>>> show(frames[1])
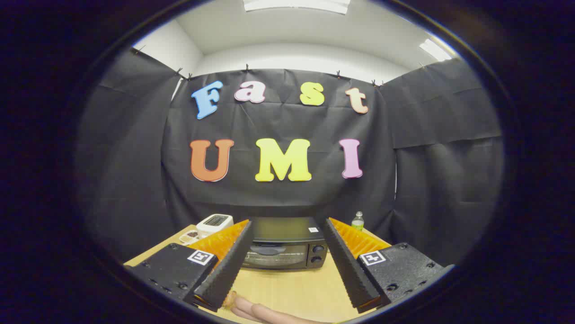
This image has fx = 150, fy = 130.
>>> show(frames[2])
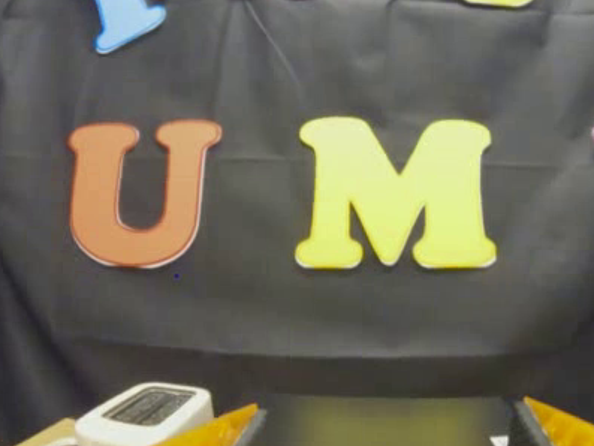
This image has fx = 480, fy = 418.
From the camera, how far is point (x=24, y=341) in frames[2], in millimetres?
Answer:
815 millimetres
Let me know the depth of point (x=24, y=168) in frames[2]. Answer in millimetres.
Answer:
841 millimetres
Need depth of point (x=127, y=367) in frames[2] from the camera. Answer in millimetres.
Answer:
780 millimetres
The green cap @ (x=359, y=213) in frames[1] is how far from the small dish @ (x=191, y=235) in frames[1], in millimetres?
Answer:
858 millimetres
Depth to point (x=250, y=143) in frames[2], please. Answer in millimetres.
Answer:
835 millimetres
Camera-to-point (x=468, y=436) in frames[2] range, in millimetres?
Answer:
406 millimetres
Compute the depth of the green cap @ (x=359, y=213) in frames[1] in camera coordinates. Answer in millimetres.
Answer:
559 millimetres
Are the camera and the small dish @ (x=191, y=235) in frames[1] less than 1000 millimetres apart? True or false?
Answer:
true
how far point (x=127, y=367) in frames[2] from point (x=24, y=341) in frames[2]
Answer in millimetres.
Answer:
251 millimetres
